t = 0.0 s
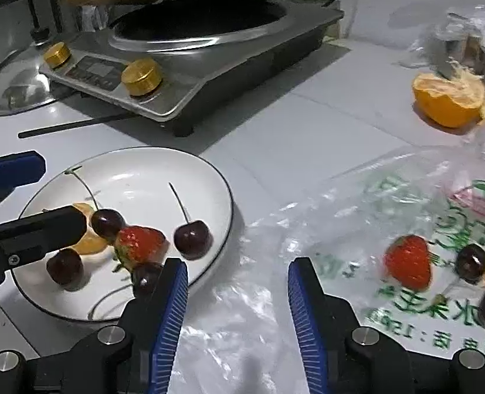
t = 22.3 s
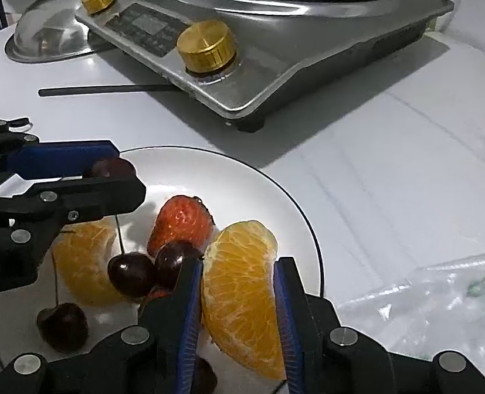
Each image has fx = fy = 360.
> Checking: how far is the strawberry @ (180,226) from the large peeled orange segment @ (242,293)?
3.4 in
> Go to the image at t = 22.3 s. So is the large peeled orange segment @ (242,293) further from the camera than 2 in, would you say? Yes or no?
yes
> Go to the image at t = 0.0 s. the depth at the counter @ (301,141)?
15.1 in
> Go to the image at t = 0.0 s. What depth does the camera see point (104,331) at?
3.2 in
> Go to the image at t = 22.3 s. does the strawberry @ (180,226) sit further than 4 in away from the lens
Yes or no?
yes
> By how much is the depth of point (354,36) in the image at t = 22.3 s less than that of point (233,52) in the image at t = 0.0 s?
4.5 in
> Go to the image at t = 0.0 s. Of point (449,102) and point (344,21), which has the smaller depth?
point (449,102)
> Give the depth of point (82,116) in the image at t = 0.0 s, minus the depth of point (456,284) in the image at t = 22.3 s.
12.1 in
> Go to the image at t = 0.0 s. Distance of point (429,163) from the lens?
9.3 in
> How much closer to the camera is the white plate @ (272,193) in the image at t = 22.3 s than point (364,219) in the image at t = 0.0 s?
1.7 in
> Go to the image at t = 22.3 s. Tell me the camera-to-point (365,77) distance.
14.6 in
